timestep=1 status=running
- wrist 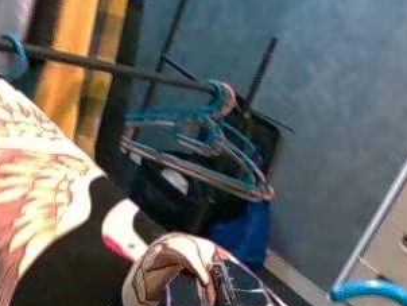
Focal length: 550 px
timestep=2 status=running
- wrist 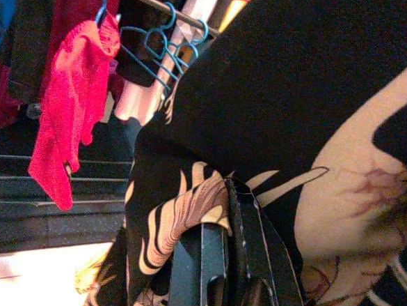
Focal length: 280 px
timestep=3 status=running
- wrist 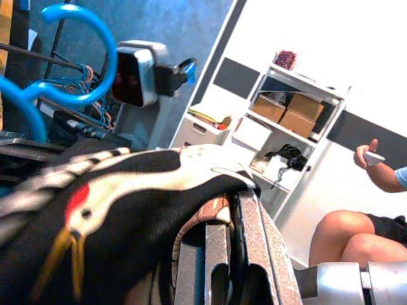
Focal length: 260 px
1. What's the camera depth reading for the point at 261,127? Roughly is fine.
Approximately 1575 millimetres.
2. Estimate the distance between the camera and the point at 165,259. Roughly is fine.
73 millimetres, roughly.
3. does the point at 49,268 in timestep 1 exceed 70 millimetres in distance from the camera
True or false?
True
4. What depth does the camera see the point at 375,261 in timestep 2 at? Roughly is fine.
77 millimetres.
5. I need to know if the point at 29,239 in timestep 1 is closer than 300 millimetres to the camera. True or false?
True
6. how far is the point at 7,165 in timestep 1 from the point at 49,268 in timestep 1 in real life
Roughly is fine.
It's about 58 millimetres.
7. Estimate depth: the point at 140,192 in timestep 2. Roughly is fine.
Maybe 120 millimetres.
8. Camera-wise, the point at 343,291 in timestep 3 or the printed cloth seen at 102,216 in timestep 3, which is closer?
Closer: the printed cloth seen at 102,216 in timestep 3
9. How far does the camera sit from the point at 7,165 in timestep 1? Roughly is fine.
Roughly 181 millimetres from the viewpoint.
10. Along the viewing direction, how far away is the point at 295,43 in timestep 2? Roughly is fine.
Depth: 88 millimetres.
